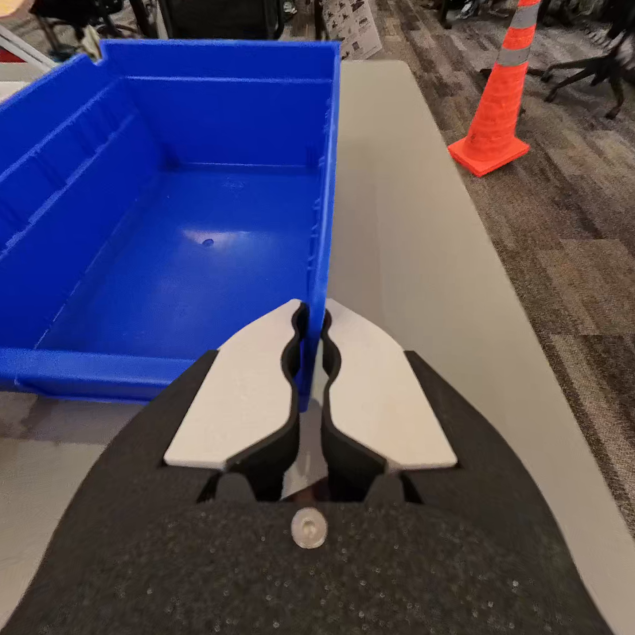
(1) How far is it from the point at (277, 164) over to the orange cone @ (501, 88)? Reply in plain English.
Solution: It comes to 63.1 inches.
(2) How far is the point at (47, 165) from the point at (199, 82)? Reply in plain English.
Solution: It's about 6.0 inches.
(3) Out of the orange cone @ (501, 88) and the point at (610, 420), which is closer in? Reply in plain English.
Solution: The nearer one is the point at (610, 420).
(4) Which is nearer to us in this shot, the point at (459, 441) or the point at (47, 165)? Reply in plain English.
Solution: The closer one is the point at (459, 441).
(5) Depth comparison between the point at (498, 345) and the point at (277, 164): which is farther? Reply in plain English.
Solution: The point at (277, 164).
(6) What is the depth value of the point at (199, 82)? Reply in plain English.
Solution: Approximately 10.8 inches.
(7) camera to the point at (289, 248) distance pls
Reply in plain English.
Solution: Estimated at 10.1 inches.
